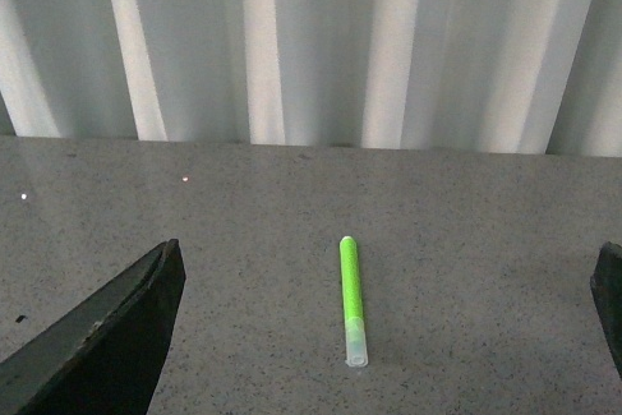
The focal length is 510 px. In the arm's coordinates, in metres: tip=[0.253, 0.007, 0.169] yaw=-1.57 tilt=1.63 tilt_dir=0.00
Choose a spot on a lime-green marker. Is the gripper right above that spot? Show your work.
Lime-green marker: at (350, 270)
Spot straight below the gripper: below the image
Gap right in the image ≈ 0.012 m
Gap up in the image ≈ 0.283 m
Image right, in the arm's axes = (cos(yaw), sin(yaw)) = (cos(-1.57), sin(-1.57)) = (0.001, -1.000)
Image up, in the arm's axes = (-sin(yaw), cos(yaw)) = (1.000, 0.001)
Move = gap right · image right + gap up · image up = 0.012 · (0.001, -1.000) + 0.283 · (1.000, 0.001) = (0.283, -0.012) m
Target = tip + move = (0.253, 0.007) + (0.283, -0.012) = (0.536, -0.005) m
Length of the move = √(0.283² + (-0.012)²) = 0.283 m
Lined up (within 0.02 m)? 0.283 ≥ 0.02, so no
